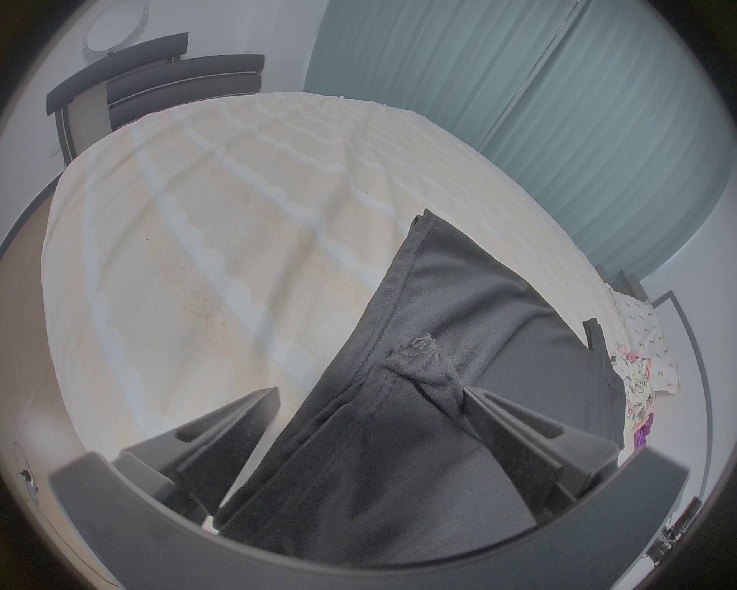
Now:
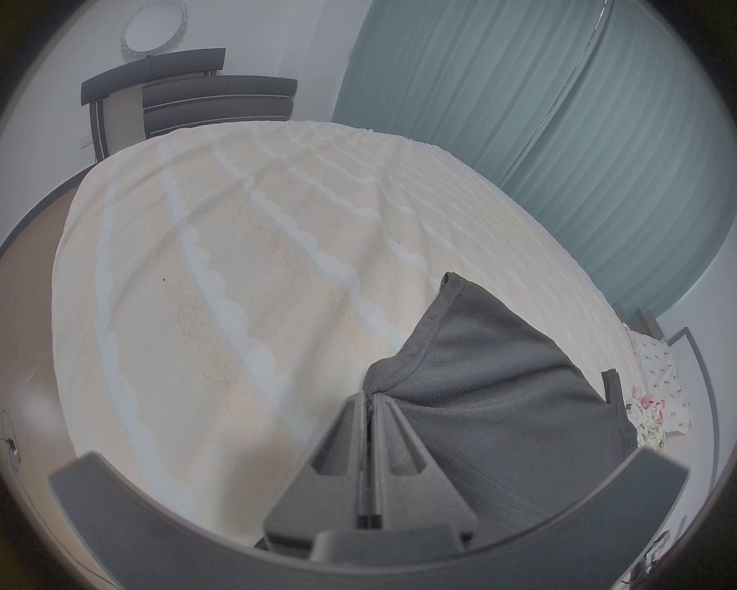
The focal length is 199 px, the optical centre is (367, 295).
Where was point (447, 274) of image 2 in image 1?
[417, 218]
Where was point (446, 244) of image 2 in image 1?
[415, 194]
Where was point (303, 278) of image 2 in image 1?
[274, 224]
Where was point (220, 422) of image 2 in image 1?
[201, 351]
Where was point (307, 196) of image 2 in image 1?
[276, 157]
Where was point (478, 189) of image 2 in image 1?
[453, 151]
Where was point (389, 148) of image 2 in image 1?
[359, 113]
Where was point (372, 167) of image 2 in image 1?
[341, 130]
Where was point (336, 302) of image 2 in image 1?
[305, 241]
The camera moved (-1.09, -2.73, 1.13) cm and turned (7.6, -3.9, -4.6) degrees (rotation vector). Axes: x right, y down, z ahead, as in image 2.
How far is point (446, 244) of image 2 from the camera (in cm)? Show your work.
In image 1: (415, 194)
Lens distortion: too large to triangulate
Depth ≈ 23.3 cm
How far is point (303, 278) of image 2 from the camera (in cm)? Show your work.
In image 1: (274, 224)
Lens distortion: too large to triangulate
Depth ≈ 13.3 cm
